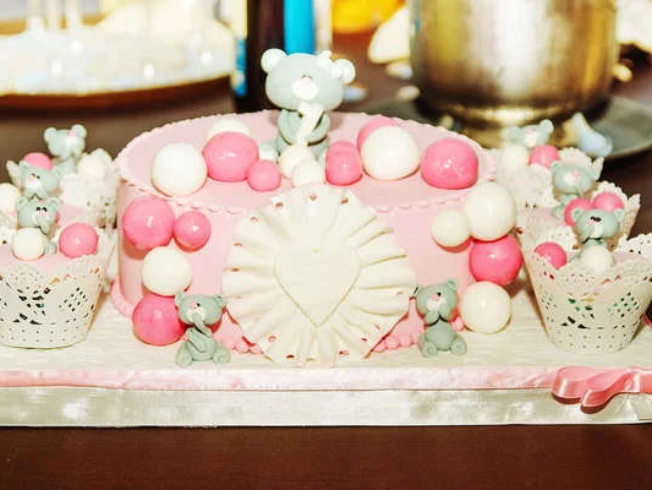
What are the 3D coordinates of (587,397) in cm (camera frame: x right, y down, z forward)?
(20, 11, 75)

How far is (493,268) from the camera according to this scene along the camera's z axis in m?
0.84

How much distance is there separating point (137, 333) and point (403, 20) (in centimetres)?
99

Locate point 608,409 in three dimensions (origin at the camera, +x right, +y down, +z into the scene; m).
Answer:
(0.22, 0.13, 0.78)

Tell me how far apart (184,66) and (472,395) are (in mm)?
870

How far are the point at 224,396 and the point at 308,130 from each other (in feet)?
0.82

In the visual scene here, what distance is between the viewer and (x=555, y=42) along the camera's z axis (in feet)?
3.57

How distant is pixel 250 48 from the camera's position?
1311 mm

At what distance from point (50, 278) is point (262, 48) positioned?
1.97 ft

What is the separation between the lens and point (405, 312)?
80 centimetres

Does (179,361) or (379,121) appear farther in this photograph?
(379,121)

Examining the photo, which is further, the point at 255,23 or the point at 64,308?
the point at 255,23

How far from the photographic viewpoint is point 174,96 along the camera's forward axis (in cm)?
143

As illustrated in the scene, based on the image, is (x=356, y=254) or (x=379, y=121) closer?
(x=356, y=254)

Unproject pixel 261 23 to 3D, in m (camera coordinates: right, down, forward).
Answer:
(-0.08, -0.29, 1.29)

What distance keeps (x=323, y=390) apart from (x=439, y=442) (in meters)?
0.10

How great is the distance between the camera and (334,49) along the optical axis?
1673 mm

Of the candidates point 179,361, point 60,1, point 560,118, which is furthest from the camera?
point 60,1

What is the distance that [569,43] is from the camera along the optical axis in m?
1.09

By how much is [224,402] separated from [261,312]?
8 centimetres

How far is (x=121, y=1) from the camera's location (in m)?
1.87

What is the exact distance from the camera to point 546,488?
2.22 ft

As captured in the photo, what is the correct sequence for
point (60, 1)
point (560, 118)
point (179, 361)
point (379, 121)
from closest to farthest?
point (179, 361) < point (379, 121) < point (560, 118) < point (60, 1)
